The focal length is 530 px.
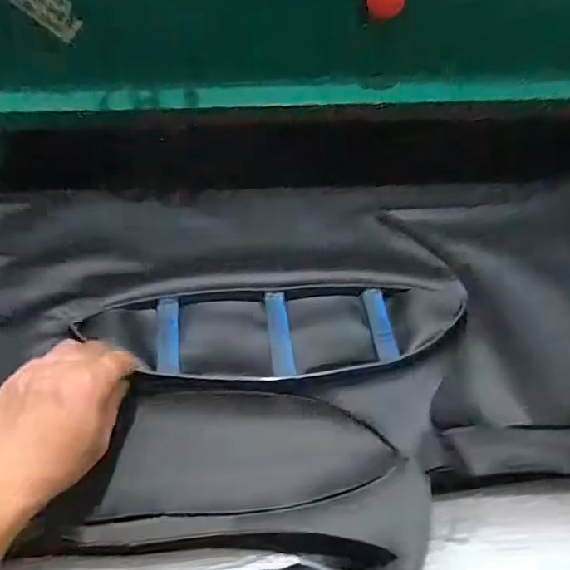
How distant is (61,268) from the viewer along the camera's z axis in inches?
21.47

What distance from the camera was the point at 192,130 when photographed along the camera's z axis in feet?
2.027

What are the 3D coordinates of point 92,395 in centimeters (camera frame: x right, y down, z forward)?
(-12.8, 7.4, 35.1)

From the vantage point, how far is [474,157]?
2.211 feet

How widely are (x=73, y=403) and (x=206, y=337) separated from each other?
0.156 metres

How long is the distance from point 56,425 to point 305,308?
9.70 inches

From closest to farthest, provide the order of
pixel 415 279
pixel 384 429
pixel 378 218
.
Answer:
pixel 384 429
pixel 415 279
pixel 378 218

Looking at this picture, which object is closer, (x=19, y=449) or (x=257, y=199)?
(x=19, y=449)

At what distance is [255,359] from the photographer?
46.2 centimetres

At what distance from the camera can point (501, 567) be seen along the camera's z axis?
1.281ft

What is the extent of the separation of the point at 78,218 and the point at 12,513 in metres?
0.361

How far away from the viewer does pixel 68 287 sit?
53.6cm

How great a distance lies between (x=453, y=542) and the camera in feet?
1.271

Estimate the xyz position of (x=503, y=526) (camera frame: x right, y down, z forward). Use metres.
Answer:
(0.165, 0.183, 0.398)

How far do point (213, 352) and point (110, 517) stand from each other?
0.153m

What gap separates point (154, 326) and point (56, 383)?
0.141 metres

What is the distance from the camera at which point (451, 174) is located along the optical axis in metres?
0.673

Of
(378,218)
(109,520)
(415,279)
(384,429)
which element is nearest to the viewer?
(109,520)

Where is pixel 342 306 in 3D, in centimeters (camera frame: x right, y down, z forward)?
(5.6, 2.0, 50.7)

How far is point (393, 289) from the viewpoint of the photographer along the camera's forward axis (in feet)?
1.695

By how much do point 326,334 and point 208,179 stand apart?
265 millimetres

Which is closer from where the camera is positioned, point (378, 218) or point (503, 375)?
point (503, 375)

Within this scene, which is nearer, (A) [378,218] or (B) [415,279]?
(B) [415,279]
